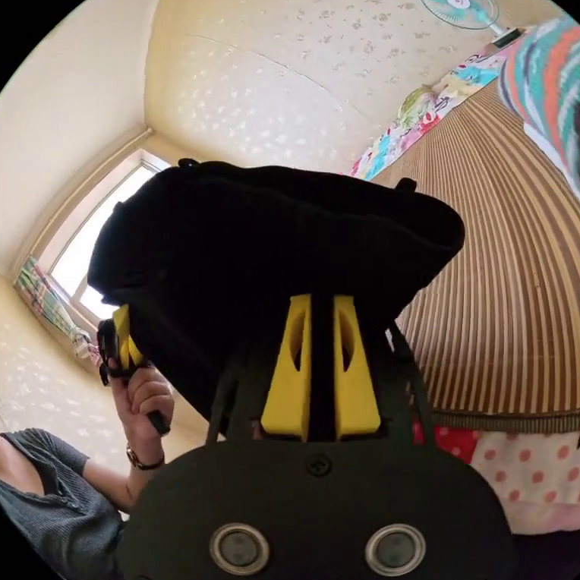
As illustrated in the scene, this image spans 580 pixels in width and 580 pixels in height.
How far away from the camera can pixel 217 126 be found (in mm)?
1652

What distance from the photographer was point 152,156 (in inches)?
79.40

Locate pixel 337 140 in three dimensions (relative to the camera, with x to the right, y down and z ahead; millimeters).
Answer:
(317, -1105, 1325)

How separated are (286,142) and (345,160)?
518mm

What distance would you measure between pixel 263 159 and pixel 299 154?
0.414 metres

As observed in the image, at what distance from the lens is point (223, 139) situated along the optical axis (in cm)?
177.0

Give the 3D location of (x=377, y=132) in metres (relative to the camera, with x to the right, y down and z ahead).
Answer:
(0.546, -1.057, 1.117)

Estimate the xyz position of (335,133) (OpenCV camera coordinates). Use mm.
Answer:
(298, -1134, 1282)

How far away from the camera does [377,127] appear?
3.581 ft

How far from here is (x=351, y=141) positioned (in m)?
1.281

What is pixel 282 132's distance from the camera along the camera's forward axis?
147.5 centimetres

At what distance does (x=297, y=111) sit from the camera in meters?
1.261

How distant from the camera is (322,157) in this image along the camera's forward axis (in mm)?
1523

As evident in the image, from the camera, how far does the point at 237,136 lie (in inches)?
66.13
